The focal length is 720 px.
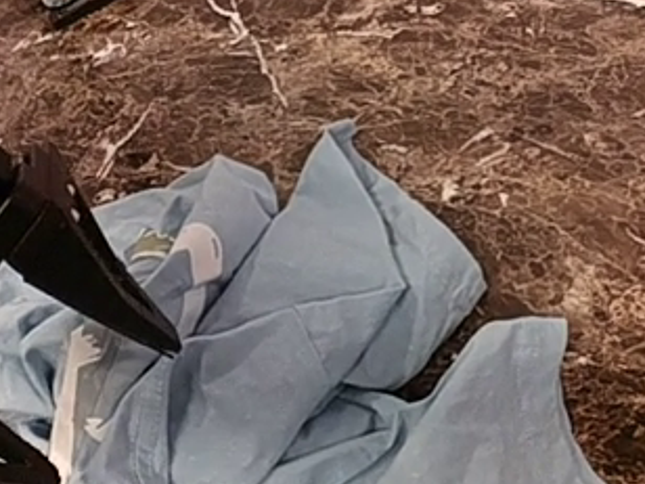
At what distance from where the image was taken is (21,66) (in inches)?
23.05

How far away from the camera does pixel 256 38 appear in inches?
20.22

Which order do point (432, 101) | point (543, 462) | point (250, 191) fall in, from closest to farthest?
1. point (543, 462)
2. point (250, 191)
3. point (432, 101)

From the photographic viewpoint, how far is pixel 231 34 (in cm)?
52.5

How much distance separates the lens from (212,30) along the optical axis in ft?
1.748

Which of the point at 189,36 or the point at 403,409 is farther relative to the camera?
the point at 189,36

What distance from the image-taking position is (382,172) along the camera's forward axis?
41.1 centimetres

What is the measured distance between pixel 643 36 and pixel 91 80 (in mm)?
409

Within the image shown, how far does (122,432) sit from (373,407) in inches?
4.29

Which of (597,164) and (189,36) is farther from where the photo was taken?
(189,36)

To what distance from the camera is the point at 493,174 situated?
0.389m

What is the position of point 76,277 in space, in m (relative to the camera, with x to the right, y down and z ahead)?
(-0.071, 0.010, 0.199)

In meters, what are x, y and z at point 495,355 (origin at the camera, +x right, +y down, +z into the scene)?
(0.070, 0.046, 0.283)

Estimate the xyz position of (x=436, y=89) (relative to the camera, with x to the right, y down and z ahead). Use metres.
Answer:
(0.070, -0.096, 0.438)

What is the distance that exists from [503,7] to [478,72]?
0.068 meters

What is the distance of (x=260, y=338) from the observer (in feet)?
0.973

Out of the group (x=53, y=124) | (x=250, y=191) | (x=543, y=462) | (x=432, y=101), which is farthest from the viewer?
(x=53, y=124)

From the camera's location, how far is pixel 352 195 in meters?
0.373

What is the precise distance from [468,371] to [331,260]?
89mm

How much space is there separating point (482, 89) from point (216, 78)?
0.618 feet

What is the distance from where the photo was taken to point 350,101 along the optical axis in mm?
451

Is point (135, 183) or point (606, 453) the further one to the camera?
point (135, 183)

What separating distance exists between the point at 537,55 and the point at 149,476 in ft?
1.109
